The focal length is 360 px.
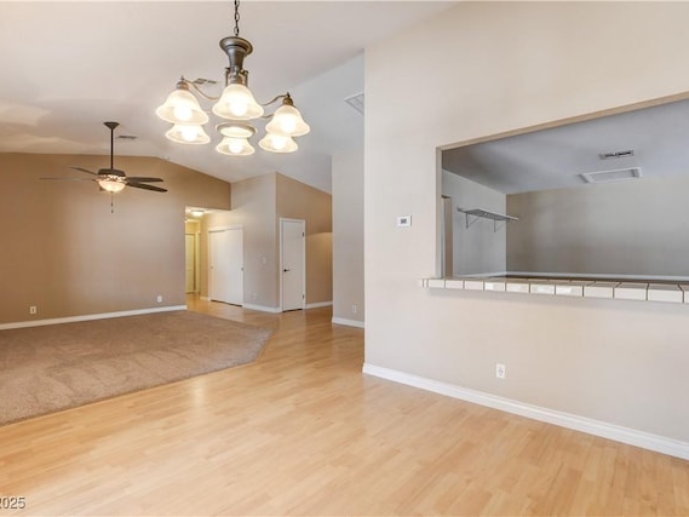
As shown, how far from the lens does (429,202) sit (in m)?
3.24

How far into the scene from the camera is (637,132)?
326 cm

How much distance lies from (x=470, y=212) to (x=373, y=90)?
82.1 inches

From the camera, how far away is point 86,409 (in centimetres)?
294

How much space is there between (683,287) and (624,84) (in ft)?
4.37

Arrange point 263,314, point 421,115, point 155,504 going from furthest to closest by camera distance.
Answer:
1. point 263,314
2. point 421,115
3. point 155,504

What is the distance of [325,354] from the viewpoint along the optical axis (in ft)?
14.8

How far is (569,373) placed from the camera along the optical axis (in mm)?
2562

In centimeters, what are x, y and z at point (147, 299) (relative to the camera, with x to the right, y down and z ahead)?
(-412, 86, 748)

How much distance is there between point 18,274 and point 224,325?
11.8ft

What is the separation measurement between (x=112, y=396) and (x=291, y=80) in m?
3.73

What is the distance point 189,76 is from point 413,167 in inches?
101

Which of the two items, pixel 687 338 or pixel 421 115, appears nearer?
pixel 687 338

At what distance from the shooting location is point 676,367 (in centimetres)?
219

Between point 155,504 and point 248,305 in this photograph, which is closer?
point 155,504

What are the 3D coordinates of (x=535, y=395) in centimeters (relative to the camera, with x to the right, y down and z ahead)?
(144, 103, 271)

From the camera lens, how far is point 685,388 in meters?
2.16

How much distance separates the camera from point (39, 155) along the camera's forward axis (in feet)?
20.6

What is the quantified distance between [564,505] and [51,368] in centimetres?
481

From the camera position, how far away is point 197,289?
35.5 ft

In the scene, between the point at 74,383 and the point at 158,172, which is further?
the point at 158,172

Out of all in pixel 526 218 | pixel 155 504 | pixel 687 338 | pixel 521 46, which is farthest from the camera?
pixel 526 218

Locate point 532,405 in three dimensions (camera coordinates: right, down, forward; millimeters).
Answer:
(1424, 1112, 2725)
